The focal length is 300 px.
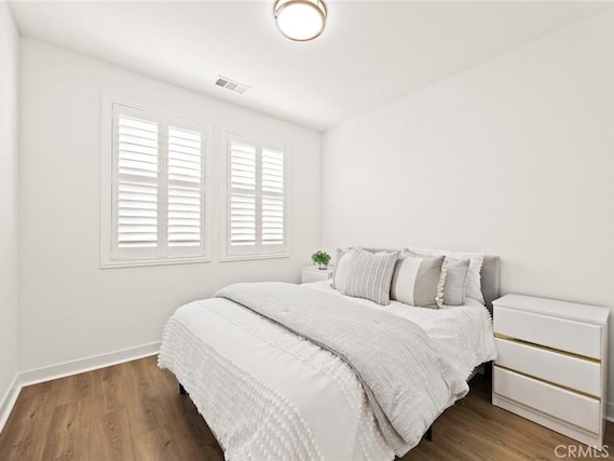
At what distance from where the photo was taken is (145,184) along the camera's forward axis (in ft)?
9.46

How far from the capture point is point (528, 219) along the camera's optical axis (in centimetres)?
227

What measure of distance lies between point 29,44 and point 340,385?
10.9ft

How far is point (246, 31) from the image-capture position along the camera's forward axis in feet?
7.31

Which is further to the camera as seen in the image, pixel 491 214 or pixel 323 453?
pixel 491 214

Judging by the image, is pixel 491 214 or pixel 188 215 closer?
pixel 491 214

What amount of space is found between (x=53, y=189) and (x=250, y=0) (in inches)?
83.7

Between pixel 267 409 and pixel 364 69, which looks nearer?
pixel 267 409

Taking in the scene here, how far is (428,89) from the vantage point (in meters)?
2.96

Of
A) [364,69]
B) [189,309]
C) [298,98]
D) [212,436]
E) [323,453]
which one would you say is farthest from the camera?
[298,98]

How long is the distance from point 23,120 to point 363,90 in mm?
2929

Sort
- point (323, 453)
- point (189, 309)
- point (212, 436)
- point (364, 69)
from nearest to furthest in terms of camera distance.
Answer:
point (323, 453) < point (212, 436) < point (189, 309) < point (364, 69)

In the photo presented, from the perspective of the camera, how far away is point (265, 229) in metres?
3.81

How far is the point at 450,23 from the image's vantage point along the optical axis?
208 centimetres

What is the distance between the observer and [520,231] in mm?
2311

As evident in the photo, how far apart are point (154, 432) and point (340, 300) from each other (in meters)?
1.36

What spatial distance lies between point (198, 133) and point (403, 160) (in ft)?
7.28

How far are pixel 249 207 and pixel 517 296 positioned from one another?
110 inches

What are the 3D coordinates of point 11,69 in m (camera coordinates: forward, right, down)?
(2.13, -2.05, -1.12)

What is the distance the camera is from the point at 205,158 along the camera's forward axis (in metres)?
3.26

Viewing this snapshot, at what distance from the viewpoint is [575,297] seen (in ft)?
6.70

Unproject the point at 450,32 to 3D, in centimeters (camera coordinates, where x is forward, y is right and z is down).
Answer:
(218, 106, -146)

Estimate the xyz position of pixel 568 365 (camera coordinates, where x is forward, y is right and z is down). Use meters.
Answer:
(1.72, 1.54, 0.79)
